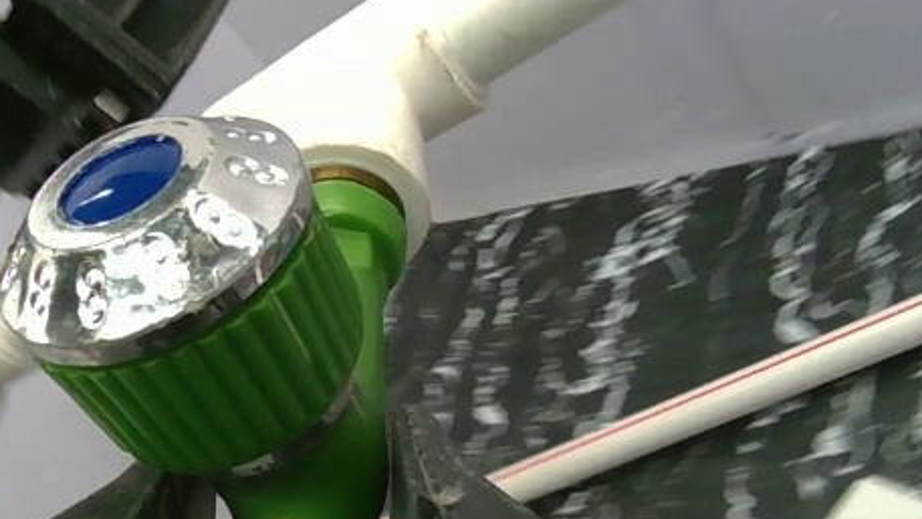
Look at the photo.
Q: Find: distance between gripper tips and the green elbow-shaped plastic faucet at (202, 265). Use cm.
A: 6.6 centimetres.
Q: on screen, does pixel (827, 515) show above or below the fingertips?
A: Below.
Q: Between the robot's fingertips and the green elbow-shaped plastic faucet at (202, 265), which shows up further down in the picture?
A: The robot's fingertips.
